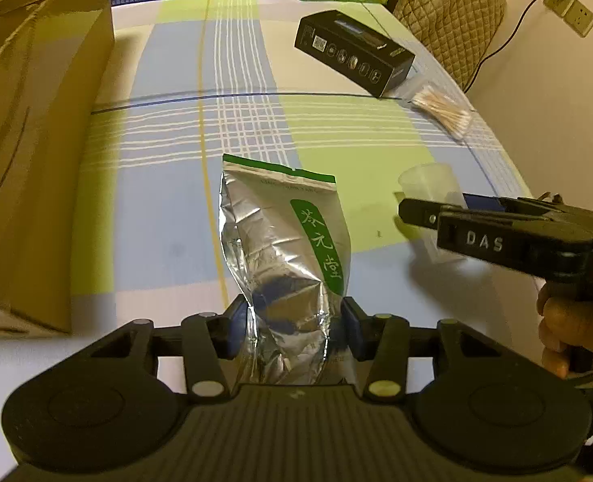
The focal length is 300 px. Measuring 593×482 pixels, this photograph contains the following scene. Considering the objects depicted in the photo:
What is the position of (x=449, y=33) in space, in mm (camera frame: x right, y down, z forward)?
(429, -573, 614)

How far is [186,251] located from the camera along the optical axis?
187 mm

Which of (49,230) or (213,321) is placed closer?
(213,321)

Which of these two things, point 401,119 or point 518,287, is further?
point 401,119

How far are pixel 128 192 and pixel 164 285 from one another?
77 mm

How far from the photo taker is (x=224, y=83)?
262mm

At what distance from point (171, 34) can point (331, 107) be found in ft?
0.734

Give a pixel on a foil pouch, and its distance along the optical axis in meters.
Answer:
(282, 239), 0.142 meters

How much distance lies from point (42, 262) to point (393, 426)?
0.564 feet

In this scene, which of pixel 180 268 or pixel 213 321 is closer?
pixel 213 321

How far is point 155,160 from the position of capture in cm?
21.0

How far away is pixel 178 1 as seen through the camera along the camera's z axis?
324mm

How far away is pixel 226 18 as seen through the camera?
320 mm

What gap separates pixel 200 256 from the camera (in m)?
0.187

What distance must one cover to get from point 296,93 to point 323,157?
0.086 metres

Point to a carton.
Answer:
(41, 134)

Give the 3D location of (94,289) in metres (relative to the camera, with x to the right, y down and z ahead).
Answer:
(-0.128, 0.032, 0.160)

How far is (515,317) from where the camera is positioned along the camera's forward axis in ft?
0.729

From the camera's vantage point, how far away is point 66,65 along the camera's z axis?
13.8 centimetres
